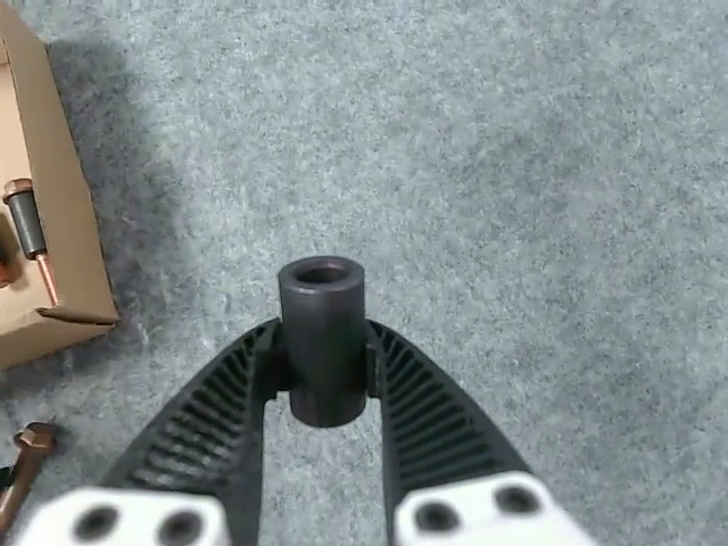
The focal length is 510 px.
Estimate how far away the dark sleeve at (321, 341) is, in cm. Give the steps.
Actual span ≈ 2.0 cm
Edge pixels: (284, 343), (365, 339)
Span in pixels = sqrt((365 - 284)^2 + (343 - 339)^2) = 81 px
Distance = focal length * actual span / span in pixels = 510 * 2.0 / 81 = 12.6 cm
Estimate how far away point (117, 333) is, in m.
0.28
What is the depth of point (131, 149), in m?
0.30
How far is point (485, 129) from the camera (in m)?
0.29
